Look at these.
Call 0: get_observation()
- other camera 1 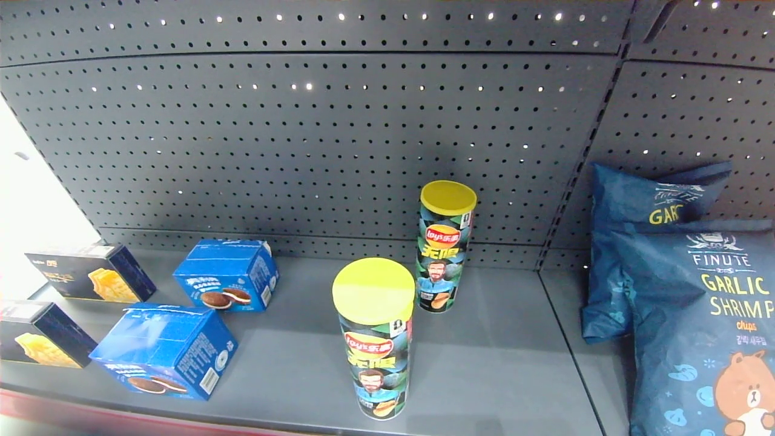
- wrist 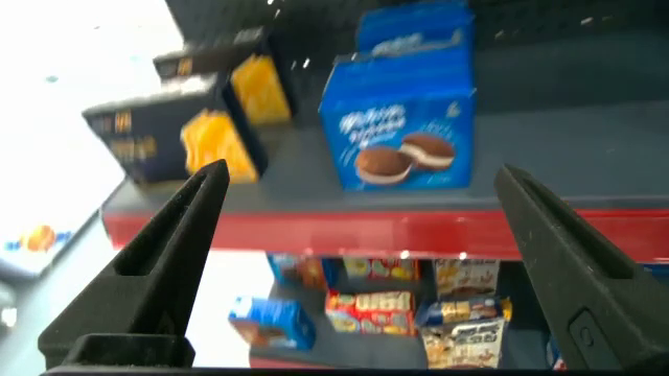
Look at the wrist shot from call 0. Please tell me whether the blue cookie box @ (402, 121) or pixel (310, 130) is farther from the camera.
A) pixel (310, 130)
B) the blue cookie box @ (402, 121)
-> A) pixel (310, 130)
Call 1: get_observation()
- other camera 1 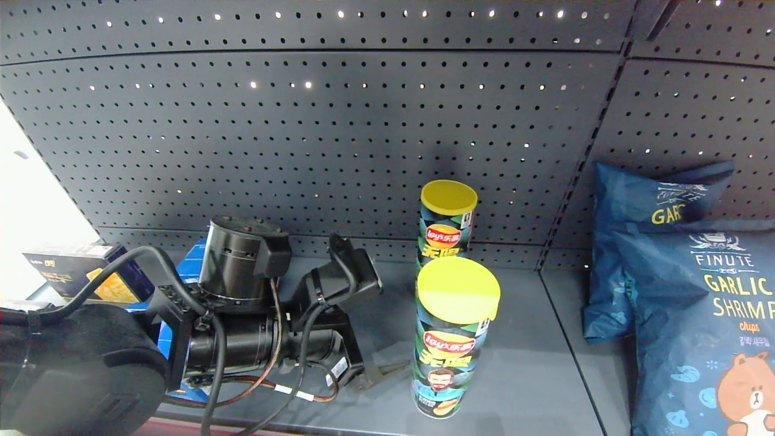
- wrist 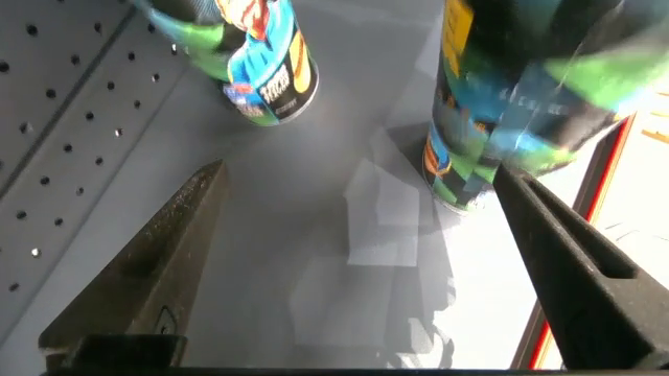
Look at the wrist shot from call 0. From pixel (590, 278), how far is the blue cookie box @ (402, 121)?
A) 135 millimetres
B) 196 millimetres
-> B) 196 millimetres
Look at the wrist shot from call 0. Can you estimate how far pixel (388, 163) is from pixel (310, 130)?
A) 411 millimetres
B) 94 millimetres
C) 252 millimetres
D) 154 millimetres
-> D) 154 millimetres
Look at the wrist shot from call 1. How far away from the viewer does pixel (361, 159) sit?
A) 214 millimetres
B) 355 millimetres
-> A) 214 millimetres
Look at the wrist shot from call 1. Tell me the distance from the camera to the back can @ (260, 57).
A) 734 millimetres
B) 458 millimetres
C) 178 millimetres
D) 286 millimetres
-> C) 178 millimetres
